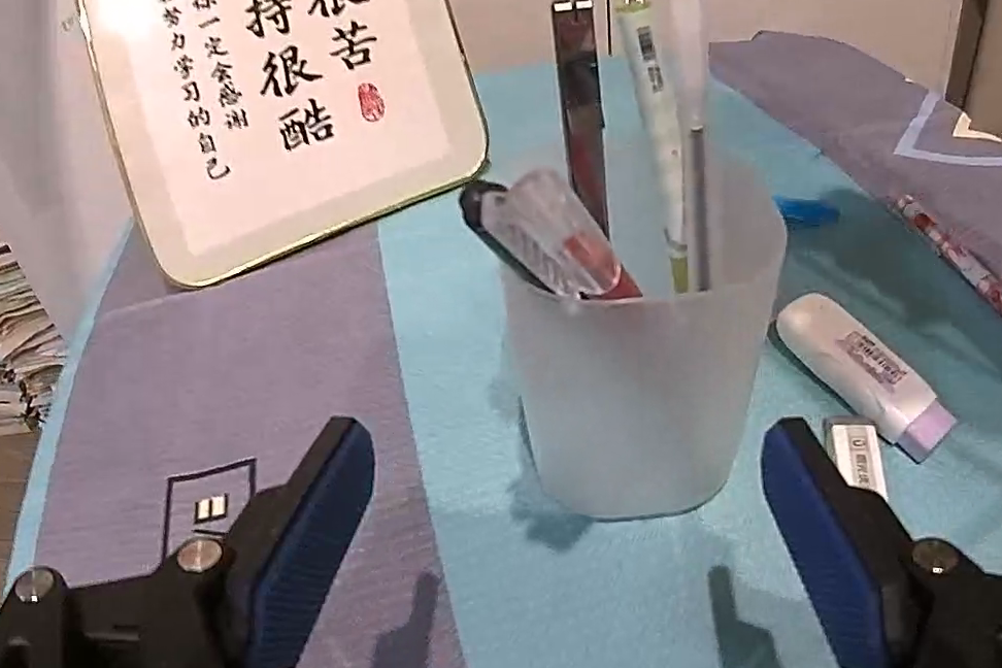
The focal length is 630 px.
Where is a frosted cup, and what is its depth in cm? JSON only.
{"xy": [632, 392], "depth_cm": 14.4}
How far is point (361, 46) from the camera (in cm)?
30.0
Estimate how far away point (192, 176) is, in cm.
26.8
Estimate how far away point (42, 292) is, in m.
0.590
